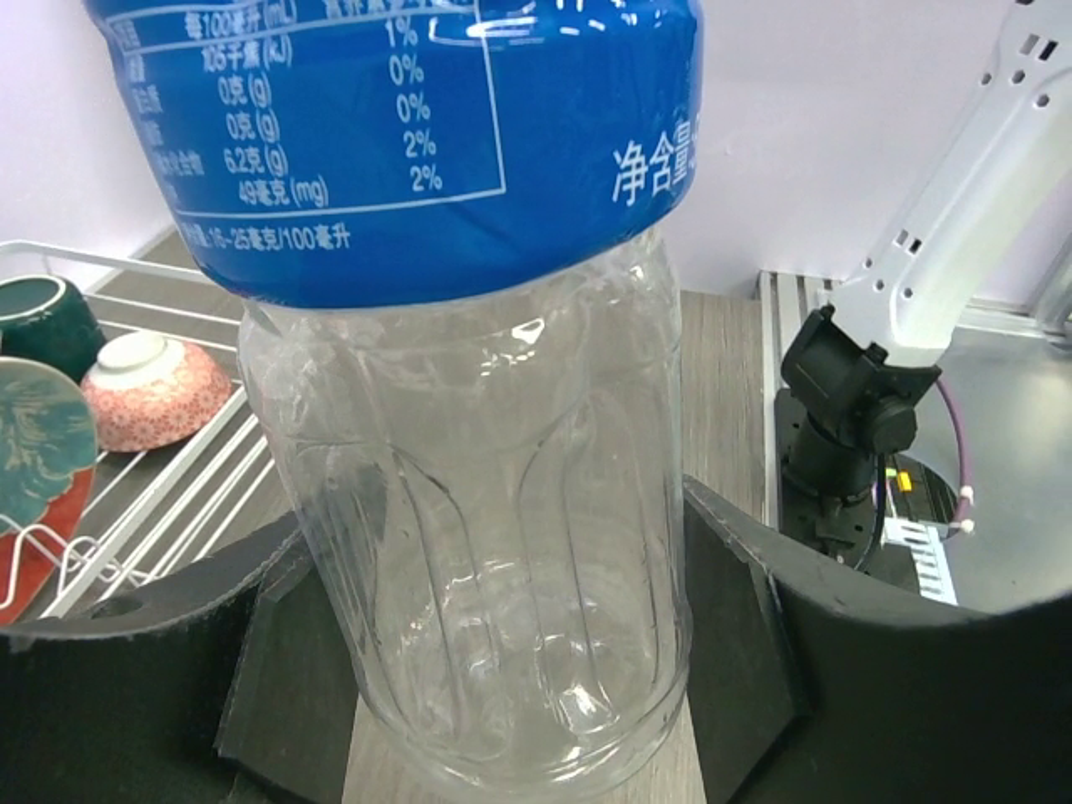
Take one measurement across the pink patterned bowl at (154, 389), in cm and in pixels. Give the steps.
Actual size ≈ 9.3 cm
Edges: (139, 332), (173, 441)
Size in the image = √((173 − 139)² + (441 − 332)²) = 114 px
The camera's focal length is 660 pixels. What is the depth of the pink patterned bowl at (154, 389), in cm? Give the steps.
Depth = focal length × actual size / size in the image = 660 × 9.3 / 114 = 53.8 cm
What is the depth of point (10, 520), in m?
0.39
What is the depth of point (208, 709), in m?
0.07
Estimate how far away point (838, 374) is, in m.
0.42
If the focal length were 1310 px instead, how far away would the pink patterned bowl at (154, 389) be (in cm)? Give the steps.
Depth = focal length × actual size / size in the image = 1310 × 9.3 / 114 = 106.9 cm
